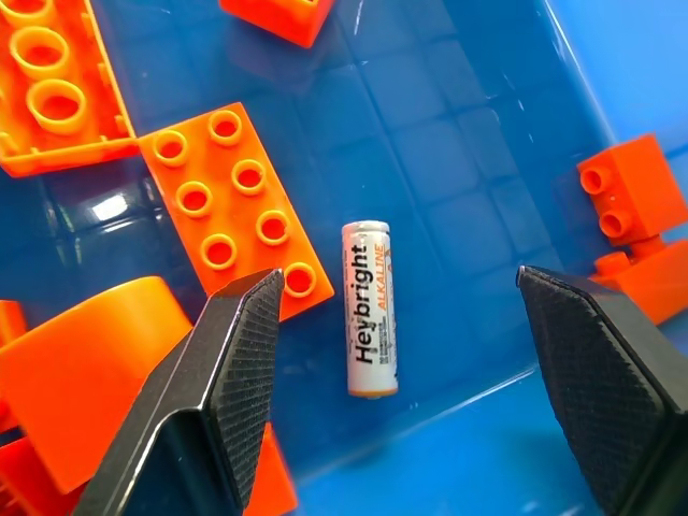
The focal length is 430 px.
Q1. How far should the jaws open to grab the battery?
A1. roughly 0.014 meters

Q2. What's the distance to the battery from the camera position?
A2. roughly 0.120 meters

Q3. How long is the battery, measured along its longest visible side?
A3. roughly 0.049 meters

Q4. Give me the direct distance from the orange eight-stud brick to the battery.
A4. roughly 0.048 meters

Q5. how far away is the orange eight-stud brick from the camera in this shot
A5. roughly 0.114 meters

